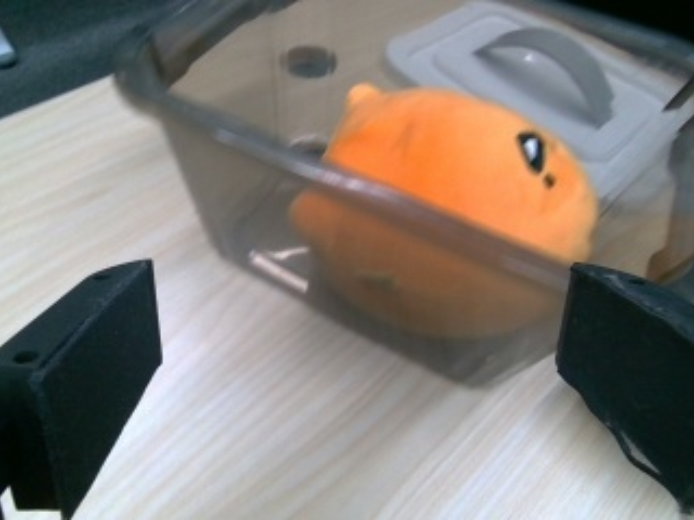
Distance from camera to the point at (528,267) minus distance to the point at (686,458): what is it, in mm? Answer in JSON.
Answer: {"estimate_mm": 80}
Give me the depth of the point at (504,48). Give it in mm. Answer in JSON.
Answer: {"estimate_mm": 445}
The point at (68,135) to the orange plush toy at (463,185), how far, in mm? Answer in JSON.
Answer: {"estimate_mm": 297}
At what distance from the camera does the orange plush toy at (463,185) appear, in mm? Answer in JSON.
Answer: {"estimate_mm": 197}
